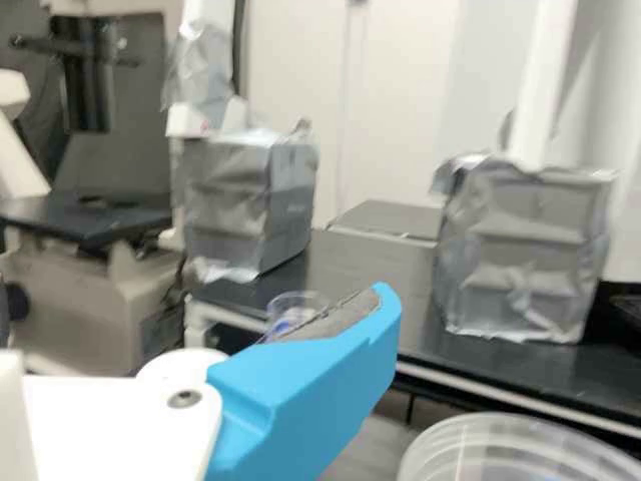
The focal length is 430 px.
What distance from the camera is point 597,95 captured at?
0.32 metres

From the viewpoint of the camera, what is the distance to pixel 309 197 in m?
0.44

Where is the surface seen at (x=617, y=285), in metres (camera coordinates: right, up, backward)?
(0.202, -0.031, -0.305)

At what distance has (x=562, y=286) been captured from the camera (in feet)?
0.95

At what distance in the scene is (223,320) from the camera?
1.060ft

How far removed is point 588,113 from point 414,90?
801 millimetres

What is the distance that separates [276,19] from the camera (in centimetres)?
119.7

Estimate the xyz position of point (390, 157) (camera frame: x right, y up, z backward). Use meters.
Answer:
(0.172, 0.215, -1.136)

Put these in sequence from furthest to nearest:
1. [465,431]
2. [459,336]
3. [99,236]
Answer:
[99,236], [459,336], [465,431]

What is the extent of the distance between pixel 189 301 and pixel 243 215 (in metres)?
0.09

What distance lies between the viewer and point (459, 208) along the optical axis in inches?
11.74

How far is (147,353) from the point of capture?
1.477ft

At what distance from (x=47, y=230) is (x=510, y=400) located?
1.319 ft

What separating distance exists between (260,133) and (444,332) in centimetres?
21.5

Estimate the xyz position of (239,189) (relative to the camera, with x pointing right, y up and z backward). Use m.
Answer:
(-0.071, 0.042, -0.367)

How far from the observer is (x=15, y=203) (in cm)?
47.5

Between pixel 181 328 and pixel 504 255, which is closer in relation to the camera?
pixel 504 255

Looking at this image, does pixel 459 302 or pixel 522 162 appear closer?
pixel 522 162

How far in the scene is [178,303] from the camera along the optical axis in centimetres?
47.4

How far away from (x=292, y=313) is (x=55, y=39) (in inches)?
14.56

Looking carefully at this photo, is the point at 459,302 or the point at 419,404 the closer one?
the point at 459,302

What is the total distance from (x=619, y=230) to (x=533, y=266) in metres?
0.06

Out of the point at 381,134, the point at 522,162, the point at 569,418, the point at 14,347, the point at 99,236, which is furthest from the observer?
the point at 381,134
